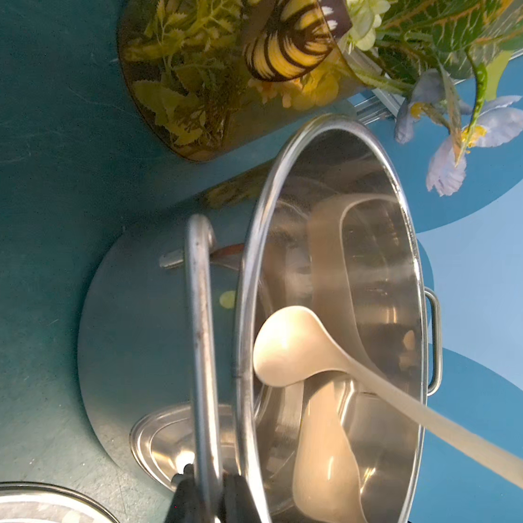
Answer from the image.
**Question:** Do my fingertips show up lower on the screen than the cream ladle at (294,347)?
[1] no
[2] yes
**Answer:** 2

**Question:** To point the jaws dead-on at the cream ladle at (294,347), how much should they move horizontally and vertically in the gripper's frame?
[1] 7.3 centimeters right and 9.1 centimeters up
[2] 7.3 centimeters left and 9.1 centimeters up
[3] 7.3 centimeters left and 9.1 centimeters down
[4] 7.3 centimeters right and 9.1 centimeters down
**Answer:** 4

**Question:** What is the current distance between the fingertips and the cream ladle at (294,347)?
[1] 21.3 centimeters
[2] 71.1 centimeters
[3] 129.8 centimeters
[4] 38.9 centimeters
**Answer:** 1

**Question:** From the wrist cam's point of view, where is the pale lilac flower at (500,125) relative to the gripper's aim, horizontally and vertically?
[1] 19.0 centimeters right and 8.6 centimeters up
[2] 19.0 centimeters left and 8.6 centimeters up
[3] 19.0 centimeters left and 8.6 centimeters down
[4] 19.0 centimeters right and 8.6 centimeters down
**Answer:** 1

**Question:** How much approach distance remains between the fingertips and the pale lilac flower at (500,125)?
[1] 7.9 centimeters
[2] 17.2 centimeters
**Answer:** 2

